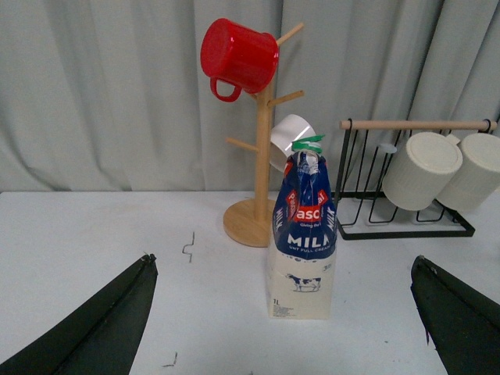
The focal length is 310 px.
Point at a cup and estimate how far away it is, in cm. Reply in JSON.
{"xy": [238, 56], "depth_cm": 33.7}
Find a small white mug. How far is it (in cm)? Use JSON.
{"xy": [294, 128], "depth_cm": 47.1}
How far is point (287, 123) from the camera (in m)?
0.48
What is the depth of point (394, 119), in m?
0.55
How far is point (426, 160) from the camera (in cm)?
41.6
